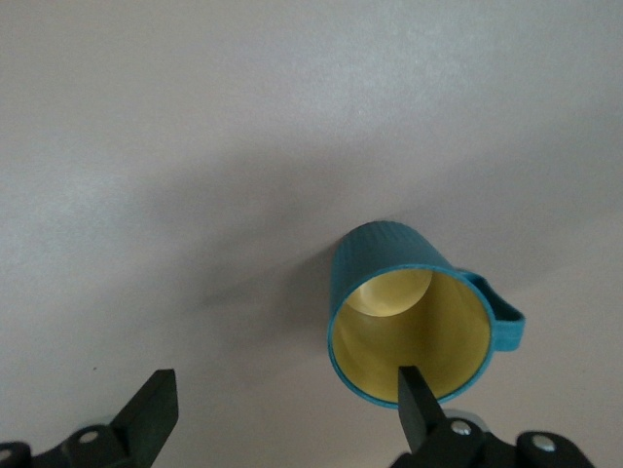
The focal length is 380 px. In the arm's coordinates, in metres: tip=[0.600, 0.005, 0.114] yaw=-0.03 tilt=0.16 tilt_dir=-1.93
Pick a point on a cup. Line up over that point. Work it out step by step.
Cup: pixel (409, 317)
Spot straight below the gripper: (305, 273)
Offset right in the image ≈ 0.076 m
Offset up in the image ≈ -0.030 m
Image right, in the arm's axes = (cos(yaw), sin(yaw)) = (cos(-0.03), sin(-0.03)) = (1.000, -0.030)
Image up, in the arm's axes = (-sin(yaw), cos(yaw)) = (0.030, 1.000)
Move = offset right × image right + offset up × image up = 0.076 × (1.000, -0.030) + (-0.030) × (0.030, 1.000) = (0.075, -0.032) m
Goal = tip + move = (0.600, 0.005) + (0.075, -0.032) = (0.675, -0.027) m
Length of the move = √(0.075² + (-0.032)²) = 0.082 m
Lined up to begin with (within 0.02 m)? 0.082 ≥ 0.02, so no
